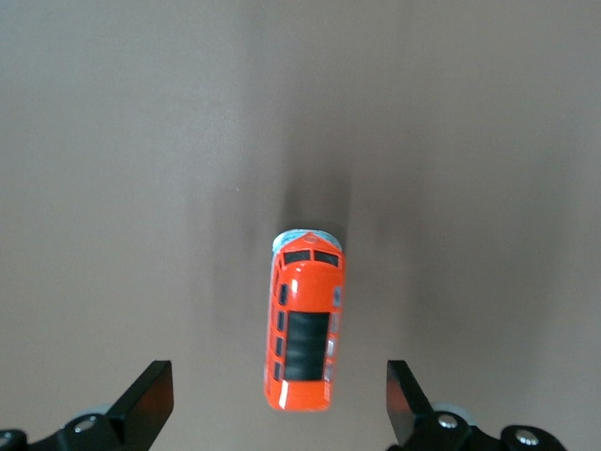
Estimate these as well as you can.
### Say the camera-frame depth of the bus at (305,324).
around 0.232 m

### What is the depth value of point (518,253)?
around 0.295 m

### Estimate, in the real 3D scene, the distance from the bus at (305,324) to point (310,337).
around 0.010 m

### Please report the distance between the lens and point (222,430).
around 0.305 m

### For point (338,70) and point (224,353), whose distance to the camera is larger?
point (224,353)

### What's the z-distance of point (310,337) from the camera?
around 0.234 m

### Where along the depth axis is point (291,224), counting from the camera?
around 0.272 m

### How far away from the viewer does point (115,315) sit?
around 0.273 m

